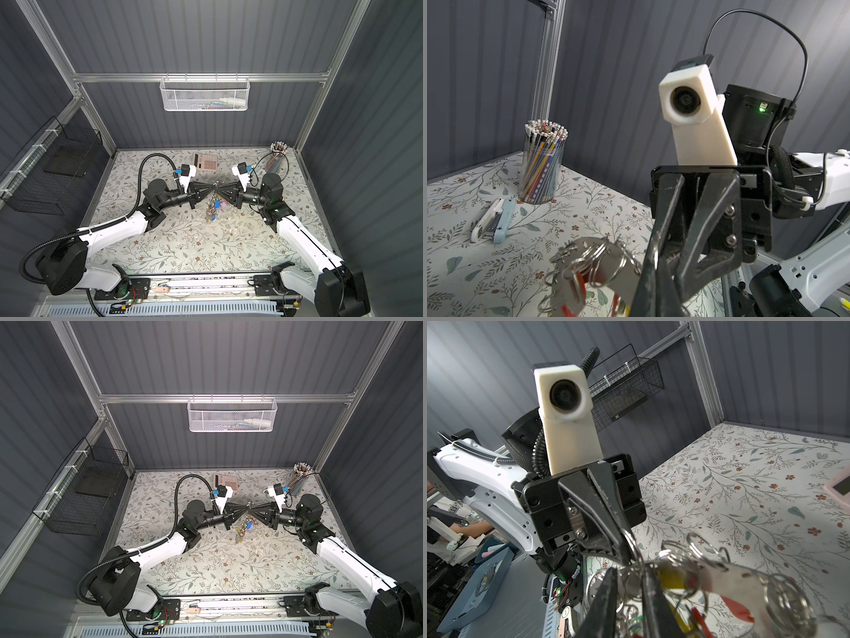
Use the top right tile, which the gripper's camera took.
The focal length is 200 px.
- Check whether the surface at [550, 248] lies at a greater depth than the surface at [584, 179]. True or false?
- False.
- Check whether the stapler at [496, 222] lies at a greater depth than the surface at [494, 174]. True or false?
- False.
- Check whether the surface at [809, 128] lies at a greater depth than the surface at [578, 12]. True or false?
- False.
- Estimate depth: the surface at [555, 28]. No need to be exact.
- 25 inches.
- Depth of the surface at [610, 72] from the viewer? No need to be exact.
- 25 inches.
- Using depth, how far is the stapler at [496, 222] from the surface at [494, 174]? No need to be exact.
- 8 inches.
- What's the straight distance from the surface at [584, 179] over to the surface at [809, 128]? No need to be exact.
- 27 inches.
